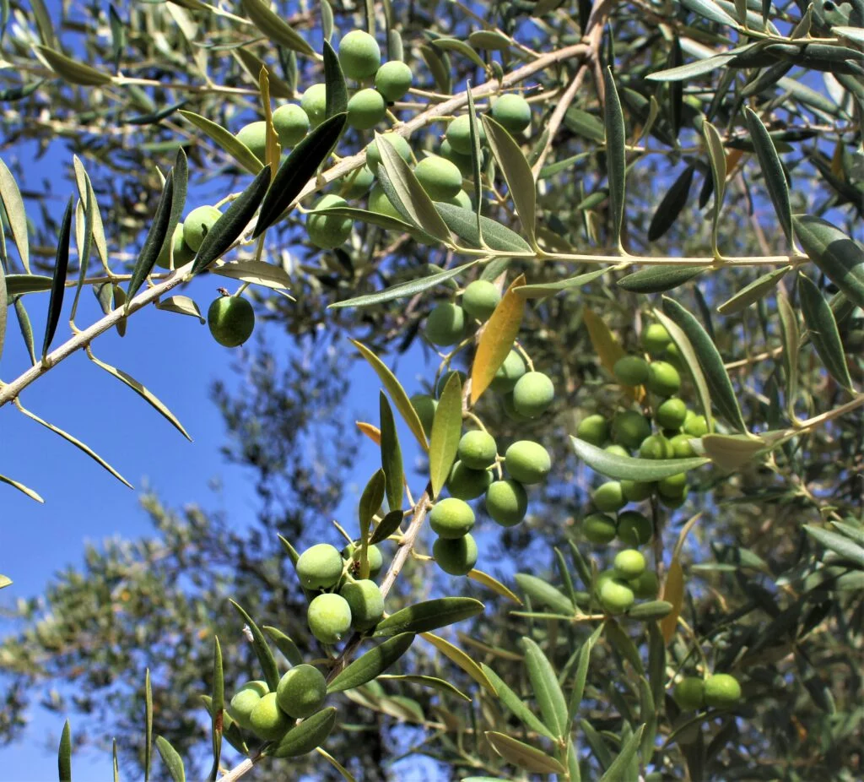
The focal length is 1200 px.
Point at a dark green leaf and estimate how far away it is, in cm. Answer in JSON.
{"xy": [58, 279], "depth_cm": 35.5}
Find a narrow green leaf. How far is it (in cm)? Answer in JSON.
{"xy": [615, 154], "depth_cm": 41.2}
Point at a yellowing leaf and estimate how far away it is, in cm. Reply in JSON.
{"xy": [497, 339], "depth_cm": 42.9}
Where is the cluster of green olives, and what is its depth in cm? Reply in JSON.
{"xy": [644, 431], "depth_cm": 52.3}
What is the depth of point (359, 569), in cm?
39.2
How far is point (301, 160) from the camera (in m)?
0.356
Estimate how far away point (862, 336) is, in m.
0.550
